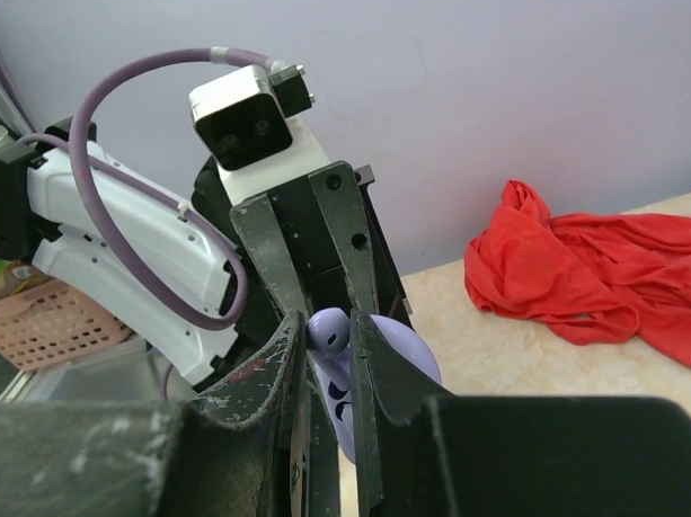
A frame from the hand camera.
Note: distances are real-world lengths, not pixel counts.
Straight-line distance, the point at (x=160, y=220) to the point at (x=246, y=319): 10.3 cm.
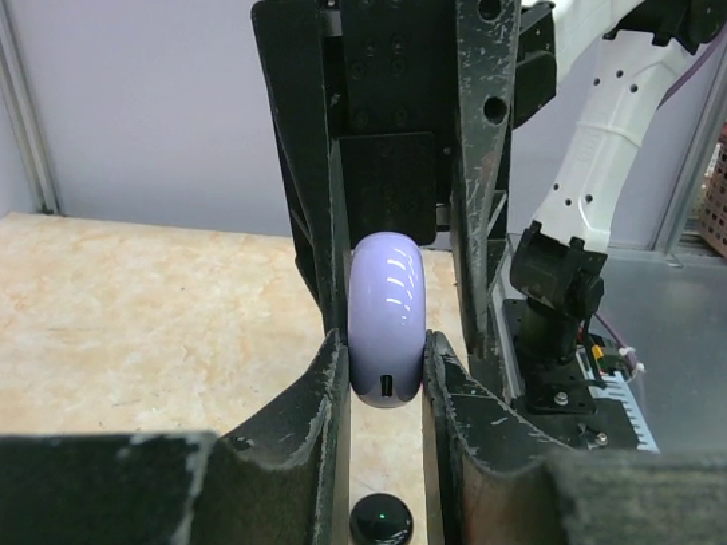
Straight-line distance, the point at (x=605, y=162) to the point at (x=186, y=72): 61.0 cm.
